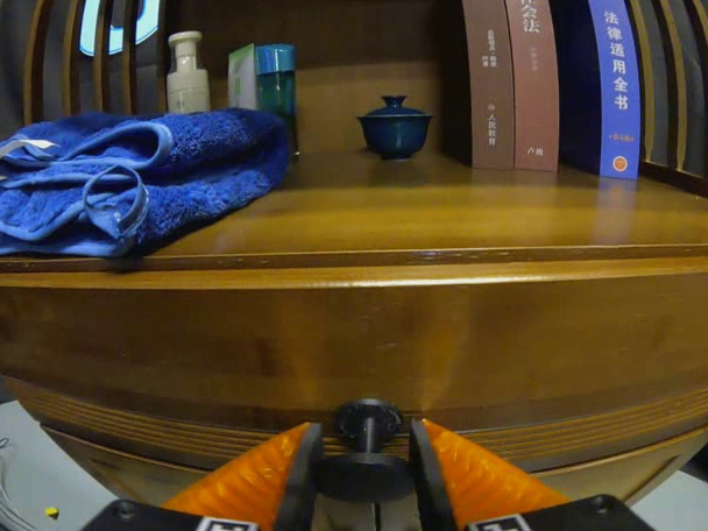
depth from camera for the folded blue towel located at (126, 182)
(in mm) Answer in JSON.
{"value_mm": 132}
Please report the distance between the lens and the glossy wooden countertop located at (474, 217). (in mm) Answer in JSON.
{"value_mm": 155}
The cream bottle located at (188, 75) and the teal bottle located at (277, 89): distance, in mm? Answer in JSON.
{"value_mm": 98}
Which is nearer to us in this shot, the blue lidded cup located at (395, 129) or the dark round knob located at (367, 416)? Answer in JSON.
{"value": "dark round knob"}
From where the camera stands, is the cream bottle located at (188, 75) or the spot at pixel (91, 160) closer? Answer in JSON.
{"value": "spot at pixel (91, 160)"}
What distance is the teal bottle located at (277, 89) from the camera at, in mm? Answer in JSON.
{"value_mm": 318}
